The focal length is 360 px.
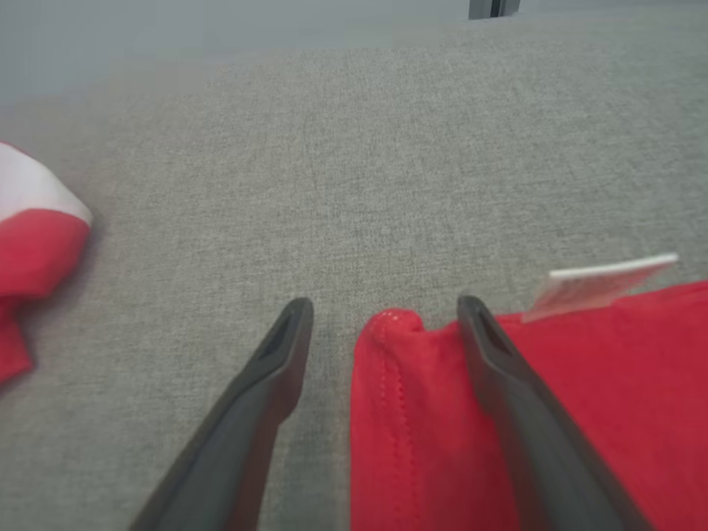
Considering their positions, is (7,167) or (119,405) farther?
(7,167)

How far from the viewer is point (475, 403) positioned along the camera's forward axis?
0.092m

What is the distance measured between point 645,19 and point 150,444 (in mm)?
340

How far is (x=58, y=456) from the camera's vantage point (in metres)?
0.114

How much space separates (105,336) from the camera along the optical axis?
13.3 cm

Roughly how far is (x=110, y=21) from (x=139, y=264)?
524mm

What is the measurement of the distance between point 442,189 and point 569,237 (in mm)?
50

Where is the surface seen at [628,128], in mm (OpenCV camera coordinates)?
(119, -60, 146)

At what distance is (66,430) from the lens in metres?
0.118

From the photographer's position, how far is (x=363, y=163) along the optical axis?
0.521 feet

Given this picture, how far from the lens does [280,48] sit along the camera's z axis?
258 mm

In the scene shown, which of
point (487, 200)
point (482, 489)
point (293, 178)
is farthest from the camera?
point (293, 178)

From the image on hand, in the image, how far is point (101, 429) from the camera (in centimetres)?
11.6

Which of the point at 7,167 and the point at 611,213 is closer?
the point at 611,213

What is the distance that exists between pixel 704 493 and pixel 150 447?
0.142 meters

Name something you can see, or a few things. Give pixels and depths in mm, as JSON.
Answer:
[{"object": "shirt", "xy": [658, 412], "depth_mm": 83}]

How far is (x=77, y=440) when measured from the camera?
0.116 metres

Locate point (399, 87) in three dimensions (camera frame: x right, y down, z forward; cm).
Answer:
(2.4, -9.5, 19.2)
